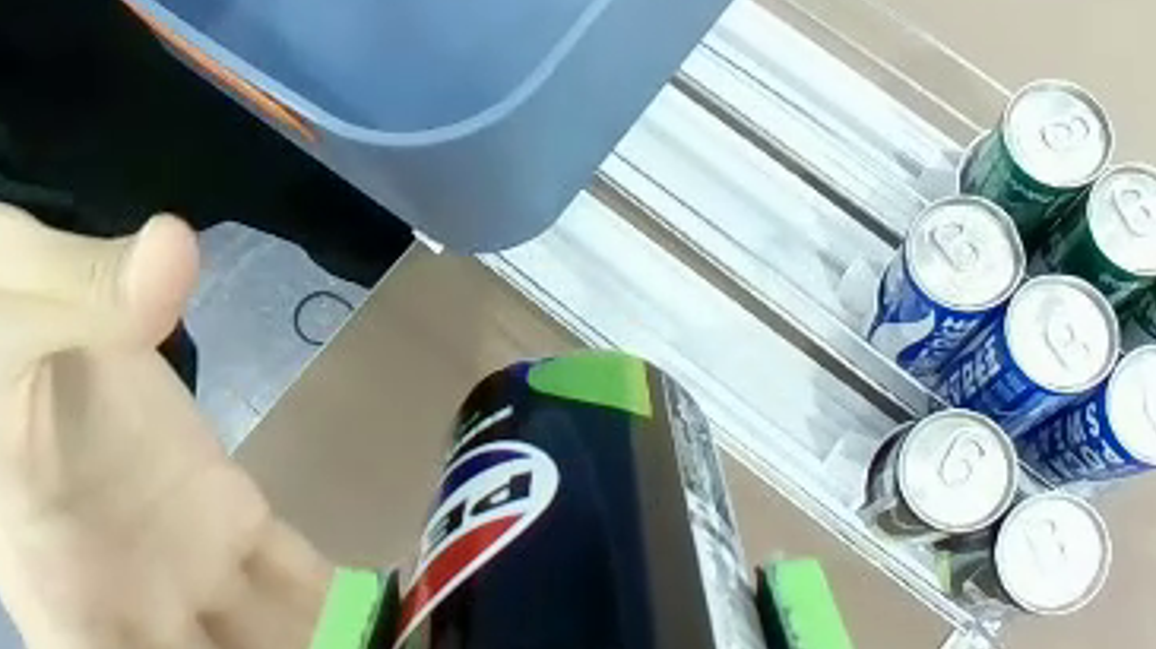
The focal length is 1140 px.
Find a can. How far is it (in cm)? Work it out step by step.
Position in the image: (954, 270)
Edges: (900, 249), (988, 316)
Apparent span = √((988 - 900)² + (316 - 249)²) = 111 px
True span ≈ 4.7 cm
Distance = focal length × true span / apparent span = 1140 × 4.7 / 111 = 48.3 cm
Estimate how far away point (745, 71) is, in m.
0.642
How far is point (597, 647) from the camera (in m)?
0.109
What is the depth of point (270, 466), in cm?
60.7
